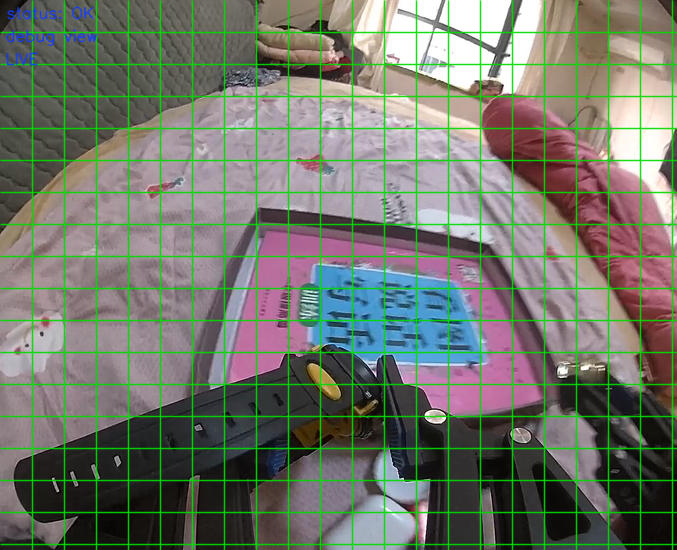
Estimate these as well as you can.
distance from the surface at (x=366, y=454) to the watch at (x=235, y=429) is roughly one hundred forty-five millimetres
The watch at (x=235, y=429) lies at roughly sixty-four millimetres from the camera.
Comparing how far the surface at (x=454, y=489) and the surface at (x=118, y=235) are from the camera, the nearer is the surface at (x=454, y=489).
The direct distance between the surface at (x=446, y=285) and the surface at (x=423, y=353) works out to one hundred seven millimetres.
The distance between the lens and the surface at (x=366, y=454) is one hundred seventy-one millimetres.
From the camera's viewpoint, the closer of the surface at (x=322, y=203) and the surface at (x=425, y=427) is the surface at (x=425, y=427).
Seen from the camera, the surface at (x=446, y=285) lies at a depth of three hundred twelve millimetres.
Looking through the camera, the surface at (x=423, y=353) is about two hundred thirty-six millimetres away.
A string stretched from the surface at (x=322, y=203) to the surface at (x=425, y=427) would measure three hundred sixty-six millimetres.
